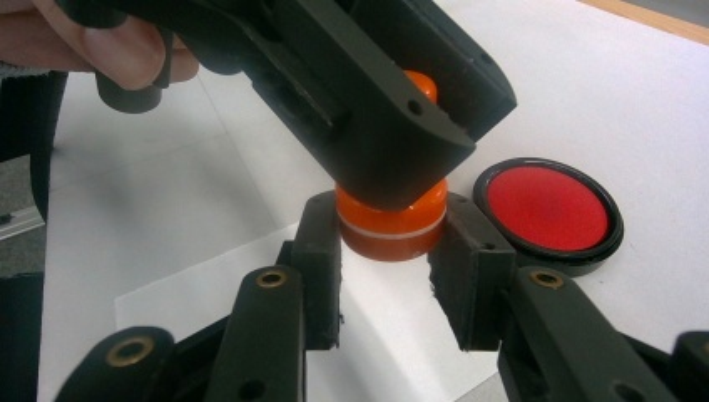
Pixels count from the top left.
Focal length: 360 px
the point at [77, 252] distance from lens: 18 centimetres
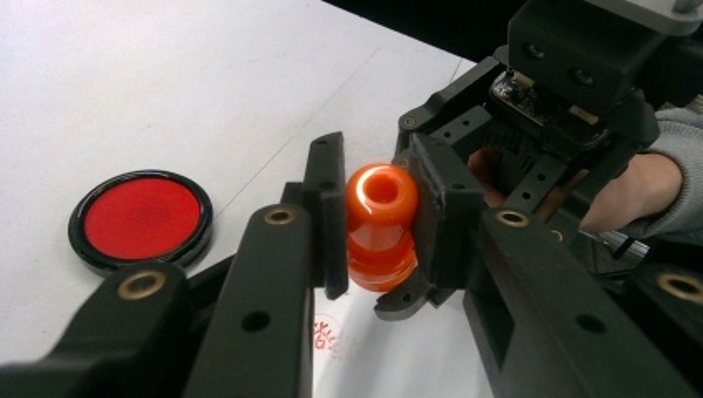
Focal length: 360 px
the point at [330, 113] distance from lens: 32 centimetres
